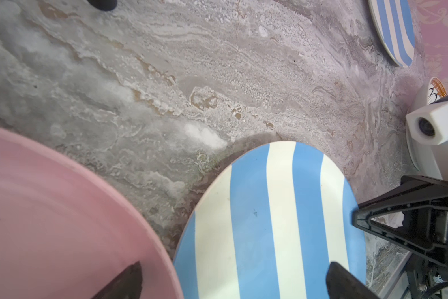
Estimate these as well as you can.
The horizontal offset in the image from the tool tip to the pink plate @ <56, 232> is 83 mm left.
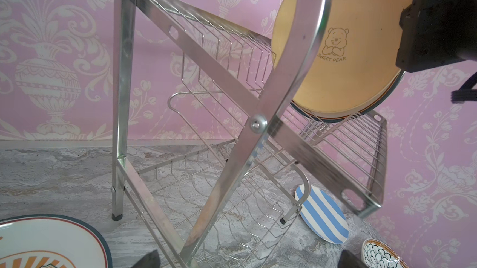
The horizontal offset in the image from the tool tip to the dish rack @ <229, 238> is 41 mm left.
